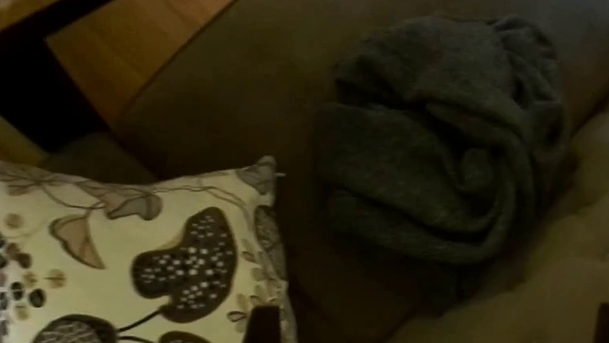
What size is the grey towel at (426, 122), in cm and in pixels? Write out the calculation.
True span ≈ 36.3 cm
Edges: (338, 67), (547, 197)
Apparent span = √((547 − 338)² + (197 − 67)²) = 246 px
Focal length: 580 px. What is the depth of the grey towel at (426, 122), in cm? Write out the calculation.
Depth = focal length × true span ÷ apparent span = 580 × 36.3 ÷ 246 = 85.6 cm
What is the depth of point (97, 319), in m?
0.629
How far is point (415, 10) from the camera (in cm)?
95.7
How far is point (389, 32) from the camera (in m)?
0.894
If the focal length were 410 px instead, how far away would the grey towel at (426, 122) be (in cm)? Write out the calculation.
Depth = focal length × true span ÷ apparent span = 410 × 36.3 ÷ 246 = 60.5 cm
